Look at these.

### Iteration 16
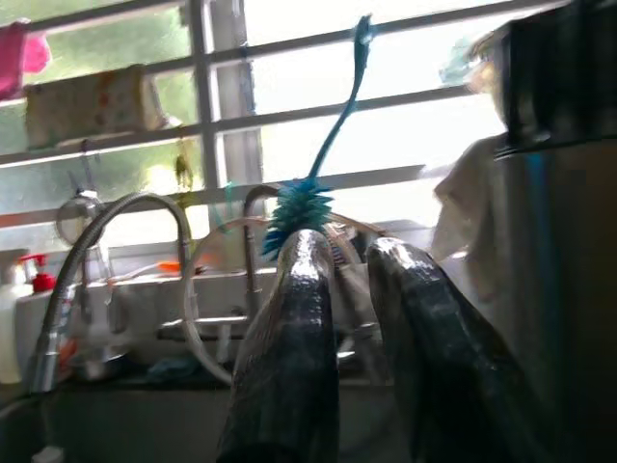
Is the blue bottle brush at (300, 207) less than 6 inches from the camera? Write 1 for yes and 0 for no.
0
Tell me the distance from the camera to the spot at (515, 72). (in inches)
12.2 inches
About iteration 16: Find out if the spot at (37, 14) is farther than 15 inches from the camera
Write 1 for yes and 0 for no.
1

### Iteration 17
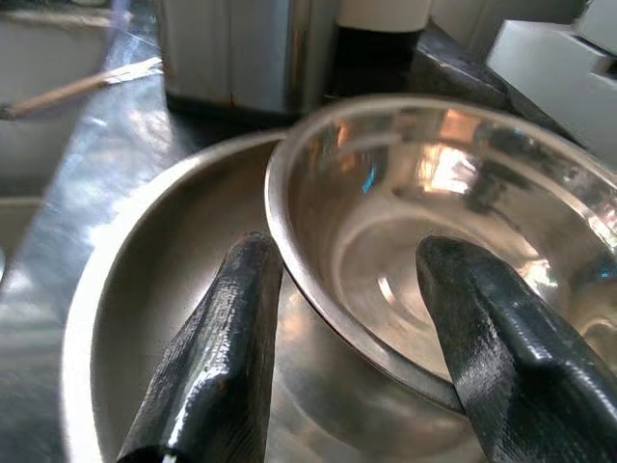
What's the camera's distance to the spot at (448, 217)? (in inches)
7.1 inches
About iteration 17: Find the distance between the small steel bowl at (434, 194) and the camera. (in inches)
7.1 inches
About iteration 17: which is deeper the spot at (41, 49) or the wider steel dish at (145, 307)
the spot at (41, 49)
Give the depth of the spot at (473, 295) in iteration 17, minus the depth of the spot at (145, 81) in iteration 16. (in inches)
-20.8 inches
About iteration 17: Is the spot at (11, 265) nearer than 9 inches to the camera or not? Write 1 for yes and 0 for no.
1
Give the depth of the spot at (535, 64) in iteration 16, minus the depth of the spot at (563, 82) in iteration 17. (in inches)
-2.3 inches
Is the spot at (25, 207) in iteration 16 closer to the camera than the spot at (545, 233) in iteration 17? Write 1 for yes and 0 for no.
0
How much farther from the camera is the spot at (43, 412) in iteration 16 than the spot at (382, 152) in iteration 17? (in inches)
14.4 inches
